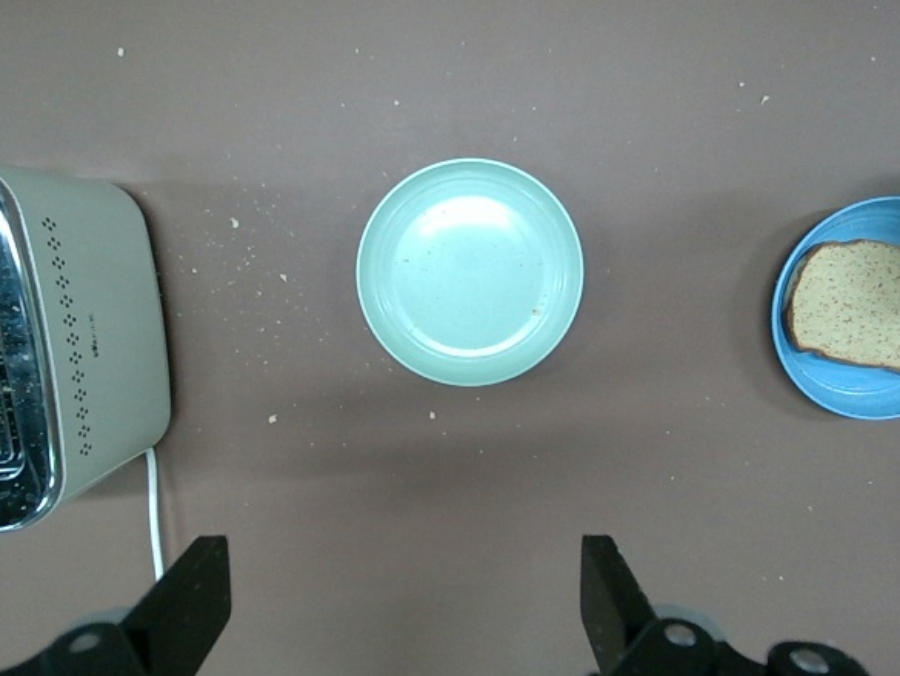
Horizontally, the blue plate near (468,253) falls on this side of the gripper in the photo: right
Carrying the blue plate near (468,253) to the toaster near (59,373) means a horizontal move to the left in the frame.
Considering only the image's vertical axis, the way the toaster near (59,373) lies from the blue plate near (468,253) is down.
